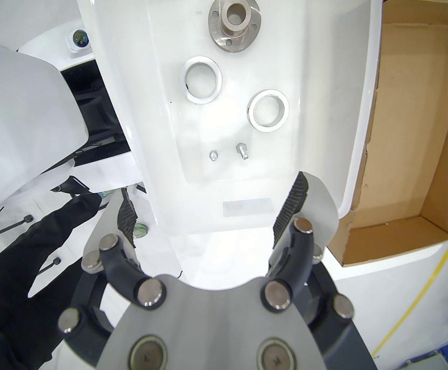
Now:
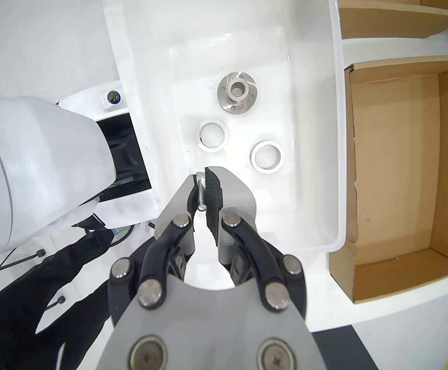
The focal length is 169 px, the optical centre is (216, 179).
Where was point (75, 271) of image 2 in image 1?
[65, 236]
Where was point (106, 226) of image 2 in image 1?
[91, 190]
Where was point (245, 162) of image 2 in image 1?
[241, 117]
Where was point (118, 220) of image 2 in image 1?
[103, 184]
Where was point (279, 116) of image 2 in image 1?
[286, 58]
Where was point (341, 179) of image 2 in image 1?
[360, 139]
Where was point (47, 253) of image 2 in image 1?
[34, 219]
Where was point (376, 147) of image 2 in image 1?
[390, 106]
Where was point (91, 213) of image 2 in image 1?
[68, 177]
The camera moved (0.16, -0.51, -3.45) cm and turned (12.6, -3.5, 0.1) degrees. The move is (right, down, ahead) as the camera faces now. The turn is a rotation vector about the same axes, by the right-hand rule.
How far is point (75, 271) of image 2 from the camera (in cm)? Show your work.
Same point in image 1: (65, 236)
Lens distortion: small
Corrected for the turn = (65, 236) rotated by (-12.6, 3.5, -0.1) degrees = (69, 277)
Parallax in x = 69 - 75 = -6 px, too small to triangulate
Depth ≈ 76.6 cm
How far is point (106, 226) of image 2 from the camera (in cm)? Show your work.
Same point in image 1: (91, 190)
Lens distortion: small
Corrected for the turn = (91, 190) rotated by (-12.6, 3.5, -0.1) degrees = (102, 227)
Parallax in x = 102 - 106 = -4 px, too small to triangulate
Depth ≈ 74.3 cm
